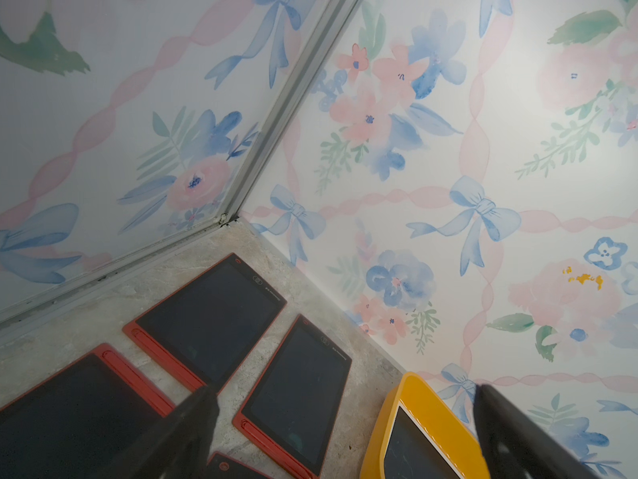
Q: How far forward until the jaws are level with the writing tablet @ (x=58, y=433)? A rough figure will do. Spell it out.
A: Three inches
Q: Tell me the sideways offset of the writing tablet @ (x=58, y=433) relative to the end effector. A rough figure will do. Spell it out.
A: Eleven inches left
